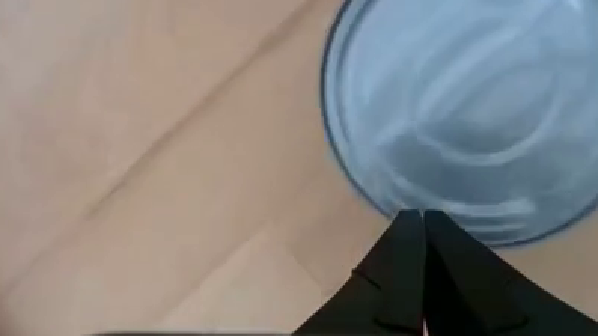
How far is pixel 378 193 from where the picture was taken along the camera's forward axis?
13.1 centimetres

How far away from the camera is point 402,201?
0.129 meters

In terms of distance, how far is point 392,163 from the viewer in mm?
129

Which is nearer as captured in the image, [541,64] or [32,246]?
[541,64]

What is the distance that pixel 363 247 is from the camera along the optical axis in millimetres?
161

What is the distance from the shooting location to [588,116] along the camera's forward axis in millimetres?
117

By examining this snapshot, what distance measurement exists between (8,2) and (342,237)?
15.2cm

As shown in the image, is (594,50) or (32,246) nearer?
(594,50)

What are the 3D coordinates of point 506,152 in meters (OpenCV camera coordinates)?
(0.055, -0.004, 0.122)

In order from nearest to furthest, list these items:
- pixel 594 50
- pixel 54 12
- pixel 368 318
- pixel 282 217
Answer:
pixel 368 318 → pixel 594 50 → pixel 282 217 → pixel 54 12

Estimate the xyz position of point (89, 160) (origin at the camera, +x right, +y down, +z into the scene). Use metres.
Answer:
(-0.074, -0.003, 0.187)

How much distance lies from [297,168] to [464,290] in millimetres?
103

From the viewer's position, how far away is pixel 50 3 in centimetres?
19.2

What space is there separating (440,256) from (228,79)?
114 mm

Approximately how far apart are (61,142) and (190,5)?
69 mm

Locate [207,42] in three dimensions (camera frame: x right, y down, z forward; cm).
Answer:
(-3.1, -4.4, 17.6)

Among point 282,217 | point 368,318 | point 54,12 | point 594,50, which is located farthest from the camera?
point 54,12

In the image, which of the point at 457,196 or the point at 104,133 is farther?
the point at 104,133

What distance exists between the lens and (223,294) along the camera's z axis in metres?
0.173

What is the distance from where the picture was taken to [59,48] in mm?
191

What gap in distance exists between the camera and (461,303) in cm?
6.9

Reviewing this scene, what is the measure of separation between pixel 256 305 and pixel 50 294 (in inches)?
3.03
